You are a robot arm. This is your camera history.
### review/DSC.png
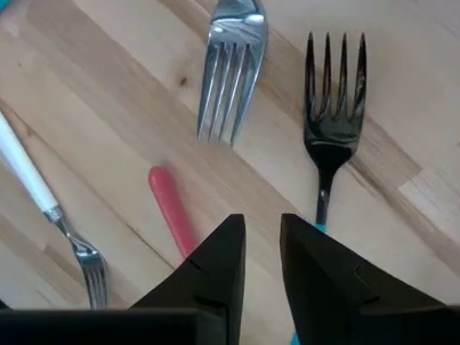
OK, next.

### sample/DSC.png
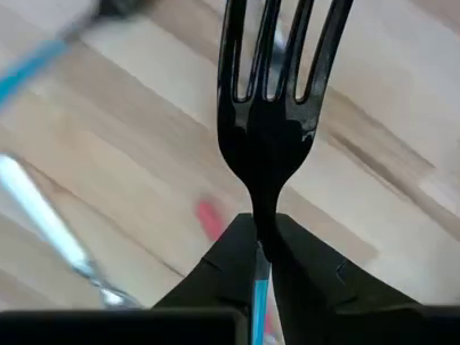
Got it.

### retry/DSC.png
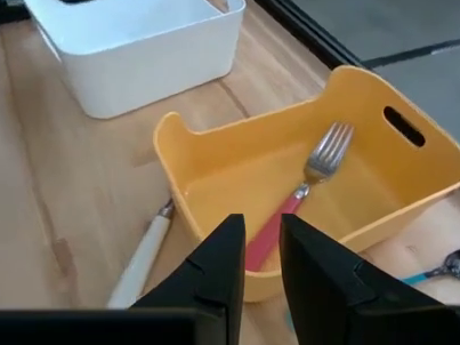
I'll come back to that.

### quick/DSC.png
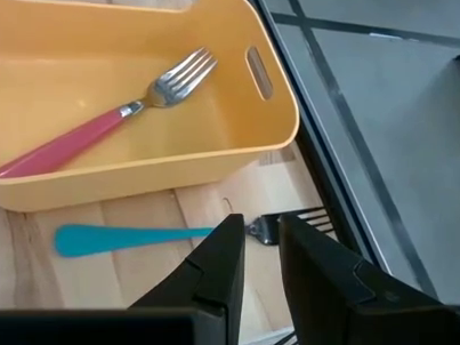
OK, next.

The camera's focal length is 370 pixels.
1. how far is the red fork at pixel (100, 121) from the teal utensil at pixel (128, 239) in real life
0.085 m
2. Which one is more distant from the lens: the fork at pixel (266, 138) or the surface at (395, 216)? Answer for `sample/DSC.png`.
The surface at (395, 216)
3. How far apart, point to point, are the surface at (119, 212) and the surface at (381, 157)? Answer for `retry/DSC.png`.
0.231 m
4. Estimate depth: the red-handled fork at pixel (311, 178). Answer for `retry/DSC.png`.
0.333 m
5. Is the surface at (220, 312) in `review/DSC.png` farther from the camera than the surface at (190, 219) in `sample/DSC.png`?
No
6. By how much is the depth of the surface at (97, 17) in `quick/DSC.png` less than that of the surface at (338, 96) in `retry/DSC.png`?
0.074 m
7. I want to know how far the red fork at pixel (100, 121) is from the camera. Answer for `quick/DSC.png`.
0.262 m
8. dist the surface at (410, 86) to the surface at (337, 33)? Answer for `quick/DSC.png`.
0.508 m
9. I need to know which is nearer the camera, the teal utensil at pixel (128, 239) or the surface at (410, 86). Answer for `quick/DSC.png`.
The teal utensil at pixel (128, 239)
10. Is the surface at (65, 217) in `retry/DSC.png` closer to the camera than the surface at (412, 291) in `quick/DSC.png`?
No
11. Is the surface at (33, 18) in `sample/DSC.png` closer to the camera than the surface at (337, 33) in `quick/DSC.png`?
Yes
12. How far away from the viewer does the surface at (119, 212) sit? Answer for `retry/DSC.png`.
0.305 m
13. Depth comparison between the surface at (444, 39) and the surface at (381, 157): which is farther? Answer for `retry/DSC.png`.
The surface at (444, 39)
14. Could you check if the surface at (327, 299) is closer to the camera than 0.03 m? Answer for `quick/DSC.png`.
No
